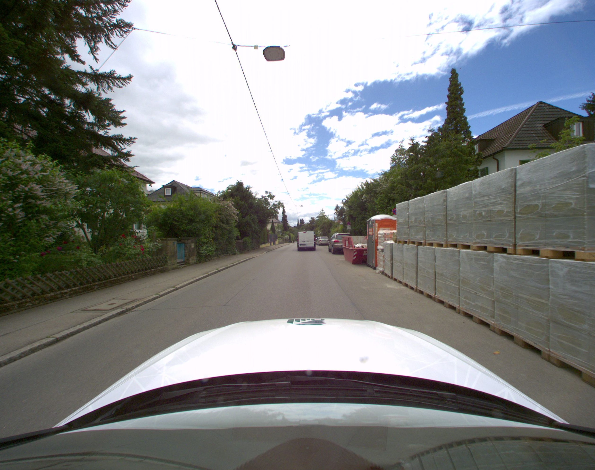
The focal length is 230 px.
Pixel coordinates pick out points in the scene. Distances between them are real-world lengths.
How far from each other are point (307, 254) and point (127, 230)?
11587 millimetres

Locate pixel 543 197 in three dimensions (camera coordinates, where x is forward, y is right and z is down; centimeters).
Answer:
(269, 298, -45)

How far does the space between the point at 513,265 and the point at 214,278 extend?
8.47 metres

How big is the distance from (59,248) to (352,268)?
31.9 feet

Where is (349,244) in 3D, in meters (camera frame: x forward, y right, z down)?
(12.00, 2.75, 0.51)

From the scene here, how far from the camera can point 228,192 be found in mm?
24327

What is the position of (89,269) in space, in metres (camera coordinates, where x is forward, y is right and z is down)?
(6.45, -5.73, 0.94)

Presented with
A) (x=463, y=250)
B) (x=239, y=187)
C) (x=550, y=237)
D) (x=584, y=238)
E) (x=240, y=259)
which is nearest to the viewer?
(x=584, y=238)

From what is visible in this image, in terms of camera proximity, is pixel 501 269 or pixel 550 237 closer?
pixel 550 237

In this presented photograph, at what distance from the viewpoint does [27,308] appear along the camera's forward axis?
4968 mm

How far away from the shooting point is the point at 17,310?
4820 mm

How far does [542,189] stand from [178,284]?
8.67 metres

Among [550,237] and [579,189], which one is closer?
[579,189]

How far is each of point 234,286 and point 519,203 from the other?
6684 millimetres

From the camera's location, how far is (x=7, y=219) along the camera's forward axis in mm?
4749

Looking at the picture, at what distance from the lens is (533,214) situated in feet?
9.39

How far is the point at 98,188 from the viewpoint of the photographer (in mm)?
8113

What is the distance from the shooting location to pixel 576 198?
2339mm

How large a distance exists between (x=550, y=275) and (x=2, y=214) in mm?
9348

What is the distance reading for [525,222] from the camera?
294cm

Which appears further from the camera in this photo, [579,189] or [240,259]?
[240,259]

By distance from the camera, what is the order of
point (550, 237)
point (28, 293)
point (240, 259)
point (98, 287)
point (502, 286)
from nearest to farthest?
point (550, 237)
point (502, 286)
point (28, 293)
point (98, 287)
point (240, 259)

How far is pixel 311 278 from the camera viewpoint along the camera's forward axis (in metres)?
7.98
